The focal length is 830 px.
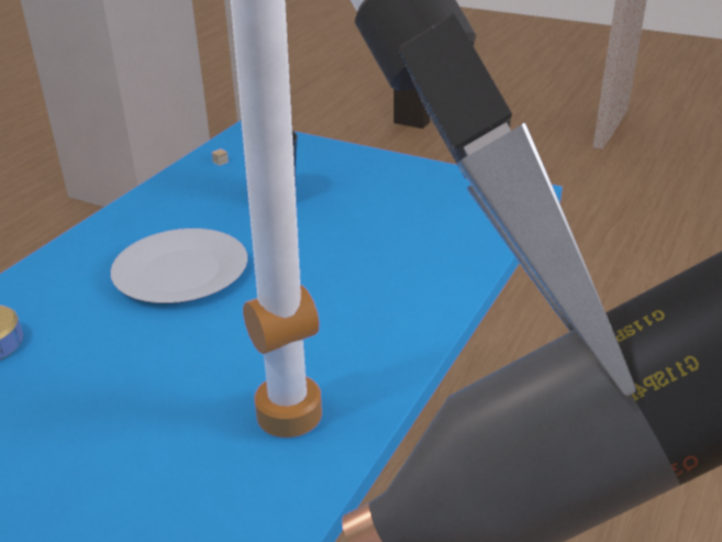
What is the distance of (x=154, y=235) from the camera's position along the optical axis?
119.9cm

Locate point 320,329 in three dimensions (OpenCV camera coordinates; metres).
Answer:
(-0.051, 0.073, 1.032)

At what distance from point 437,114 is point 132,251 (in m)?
0.89

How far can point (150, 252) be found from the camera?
1174 millimetres

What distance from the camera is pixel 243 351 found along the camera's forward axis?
1.00 m

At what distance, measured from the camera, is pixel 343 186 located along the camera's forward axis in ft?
4.43

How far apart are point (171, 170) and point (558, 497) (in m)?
1.15

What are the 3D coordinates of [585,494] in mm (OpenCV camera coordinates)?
(101, 100, 372)

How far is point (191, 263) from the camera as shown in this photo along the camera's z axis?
45.55 inches

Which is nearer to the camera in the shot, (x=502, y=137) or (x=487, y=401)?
(x=502, y=137)

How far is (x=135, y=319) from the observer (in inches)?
41.59

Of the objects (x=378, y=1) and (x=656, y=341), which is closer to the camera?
(x=656, y=341)

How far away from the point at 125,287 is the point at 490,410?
0.80 m

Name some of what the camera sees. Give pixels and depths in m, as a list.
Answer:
- plate (178, 265): 1.153 m

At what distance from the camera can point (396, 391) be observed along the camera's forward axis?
0.93m

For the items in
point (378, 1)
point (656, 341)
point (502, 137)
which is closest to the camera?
point (502, 137)

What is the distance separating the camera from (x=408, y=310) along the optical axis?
3.485 feet

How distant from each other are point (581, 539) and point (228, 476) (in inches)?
51.23
